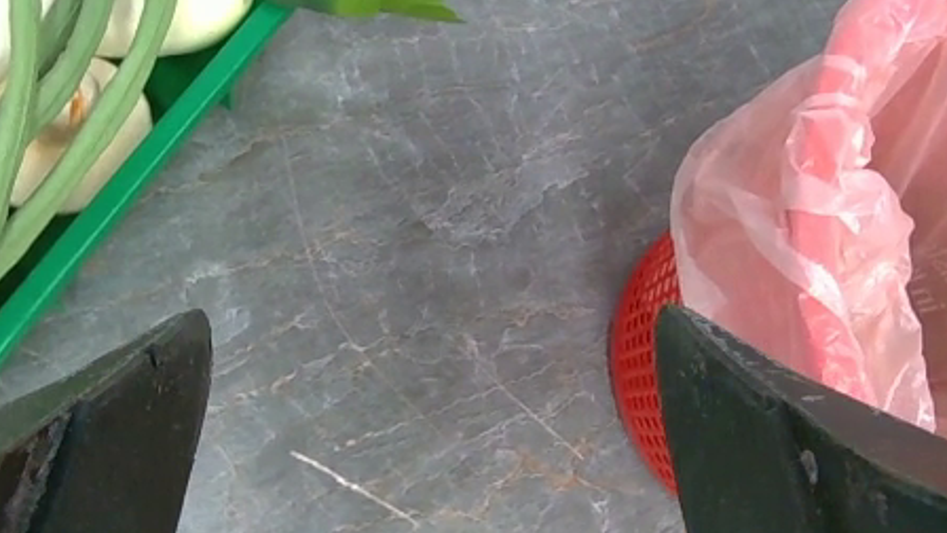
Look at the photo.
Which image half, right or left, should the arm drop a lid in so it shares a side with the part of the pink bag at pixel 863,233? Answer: right
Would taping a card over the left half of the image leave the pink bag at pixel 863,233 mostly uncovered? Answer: yes
